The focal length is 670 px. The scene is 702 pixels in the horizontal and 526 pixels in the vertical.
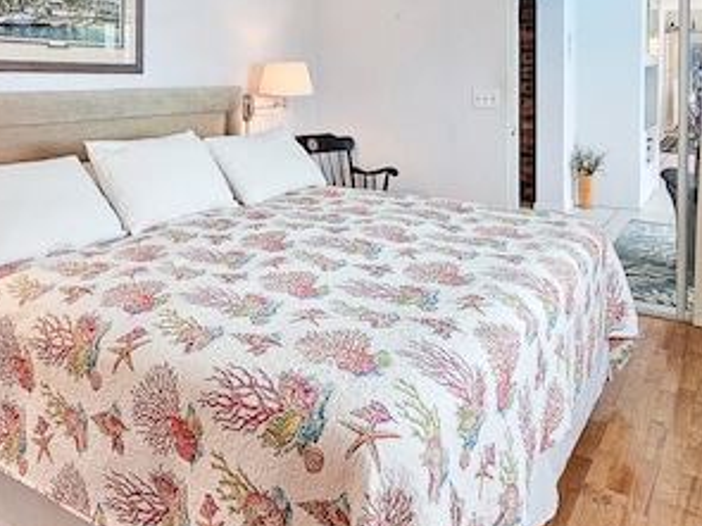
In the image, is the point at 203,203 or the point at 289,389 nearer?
the point at 289,389

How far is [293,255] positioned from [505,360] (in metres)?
0.82

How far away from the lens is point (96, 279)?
6.30ft

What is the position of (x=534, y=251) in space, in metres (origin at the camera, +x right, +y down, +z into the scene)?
(0.60, -0.06, 2.33)

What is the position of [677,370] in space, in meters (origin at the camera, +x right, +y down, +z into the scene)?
(1.45, 0.44, 3.35)

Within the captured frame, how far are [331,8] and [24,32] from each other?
242 cm

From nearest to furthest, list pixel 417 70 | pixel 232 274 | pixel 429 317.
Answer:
pixel 429 317
pixel 232 274
pixel 417 70

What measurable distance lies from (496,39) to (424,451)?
340cm

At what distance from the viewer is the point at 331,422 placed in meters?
1.31

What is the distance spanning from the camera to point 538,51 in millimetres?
6093

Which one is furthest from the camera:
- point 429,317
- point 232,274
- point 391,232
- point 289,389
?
point 391,232

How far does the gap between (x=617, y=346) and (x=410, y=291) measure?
1432 millimetres

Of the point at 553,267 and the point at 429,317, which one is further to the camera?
the point at 553,267

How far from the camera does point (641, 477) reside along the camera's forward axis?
2.51m

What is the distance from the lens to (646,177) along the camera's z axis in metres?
7.02

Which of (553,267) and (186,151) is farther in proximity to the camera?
(186,151)

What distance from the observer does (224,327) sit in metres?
1.62

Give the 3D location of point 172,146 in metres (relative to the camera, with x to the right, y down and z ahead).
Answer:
(-0.80, -0.53, 2.91)

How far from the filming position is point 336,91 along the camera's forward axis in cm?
476

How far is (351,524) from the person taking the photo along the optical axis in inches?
49.4

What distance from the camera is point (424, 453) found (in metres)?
1.30

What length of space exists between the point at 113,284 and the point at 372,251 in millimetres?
856

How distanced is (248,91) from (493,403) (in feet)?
10.1
